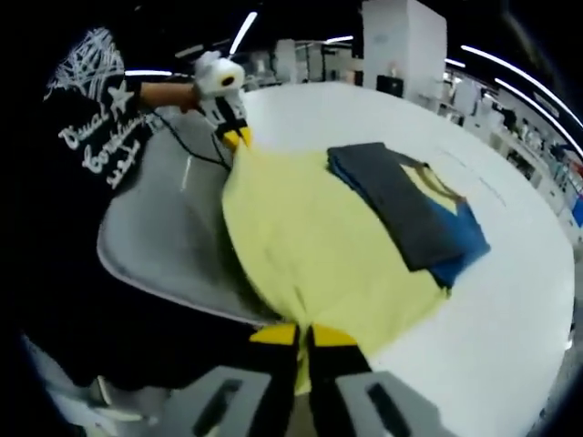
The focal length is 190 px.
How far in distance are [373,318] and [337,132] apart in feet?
1.51

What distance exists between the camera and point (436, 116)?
28.83 inches

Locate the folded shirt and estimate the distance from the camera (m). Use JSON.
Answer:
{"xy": [409, 211], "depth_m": 0.246}

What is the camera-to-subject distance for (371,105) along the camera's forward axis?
0.72 m

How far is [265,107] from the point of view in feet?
2.35

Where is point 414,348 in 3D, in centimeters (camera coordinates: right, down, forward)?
(11.1, 11.0, 14.0)

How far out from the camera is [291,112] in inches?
24.34

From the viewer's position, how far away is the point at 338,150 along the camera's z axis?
0.34 m

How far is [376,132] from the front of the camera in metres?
0.46

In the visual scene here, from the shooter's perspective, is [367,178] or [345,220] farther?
[367,178]

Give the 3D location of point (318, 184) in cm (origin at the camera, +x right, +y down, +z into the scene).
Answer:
(2.8, -8.0, 29.2)

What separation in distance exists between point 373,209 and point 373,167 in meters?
0.11

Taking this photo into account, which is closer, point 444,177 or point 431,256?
point 431,256

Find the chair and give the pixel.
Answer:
[173, 228]

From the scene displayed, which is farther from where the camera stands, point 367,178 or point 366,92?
point 366,92

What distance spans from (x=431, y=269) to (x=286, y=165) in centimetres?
27.8

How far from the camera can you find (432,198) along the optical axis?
0.26 metres

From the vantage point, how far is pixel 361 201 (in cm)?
26.6

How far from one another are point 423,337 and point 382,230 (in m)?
0.14
